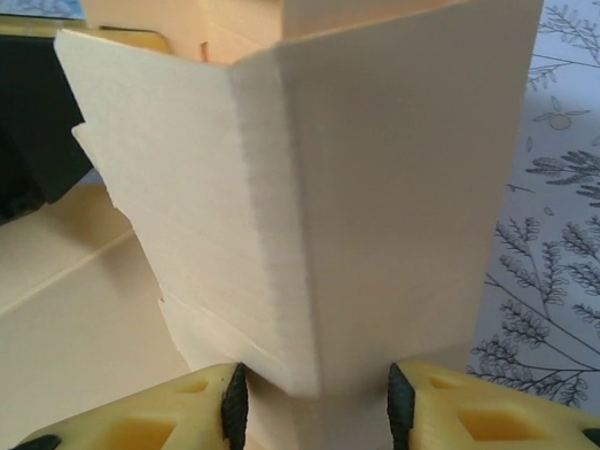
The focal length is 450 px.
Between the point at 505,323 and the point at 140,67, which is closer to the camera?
the point at 140,67

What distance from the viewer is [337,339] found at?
0.264ft

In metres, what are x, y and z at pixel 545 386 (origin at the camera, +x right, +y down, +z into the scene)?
(0.086, 0.057, 0.155)

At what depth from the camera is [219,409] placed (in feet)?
0.236

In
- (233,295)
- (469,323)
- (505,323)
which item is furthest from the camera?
(505,323)

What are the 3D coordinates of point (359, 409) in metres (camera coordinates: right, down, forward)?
(0.013, 0.040, 0.097)

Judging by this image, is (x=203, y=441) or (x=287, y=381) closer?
(x=203, y=441)

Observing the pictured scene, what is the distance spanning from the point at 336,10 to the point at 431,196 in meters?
0.037

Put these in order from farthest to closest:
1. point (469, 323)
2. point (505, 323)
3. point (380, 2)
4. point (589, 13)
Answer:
1. point (589, 13)
2. point (505, 323)
3. point (469, 323)
4. point (380, 2)

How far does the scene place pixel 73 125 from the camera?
15.2 centimetres

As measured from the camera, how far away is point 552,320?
0.164m

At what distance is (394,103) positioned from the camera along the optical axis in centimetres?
6.5

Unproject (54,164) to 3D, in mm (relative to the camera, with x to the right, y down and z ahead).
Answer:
(-85, -21, 156)

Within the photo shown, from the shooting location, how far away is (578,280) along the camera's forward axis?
0.168 meters

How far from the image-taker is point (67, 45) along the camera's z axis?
0.296 ft

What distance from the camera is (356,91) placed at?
60 millimetres

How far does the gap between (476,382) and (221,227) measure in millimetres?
51

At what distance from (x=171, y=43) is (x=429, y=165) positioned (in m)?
0.130

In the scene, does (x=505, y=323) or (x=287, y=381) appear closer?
(x=287, y=381)

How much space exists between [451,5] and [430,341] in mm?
71

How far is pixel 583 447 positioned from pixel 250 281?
5.2cm

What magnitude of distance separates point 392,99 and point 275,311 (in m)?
0.038

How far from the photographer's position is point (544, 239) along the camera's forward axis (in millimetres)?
179
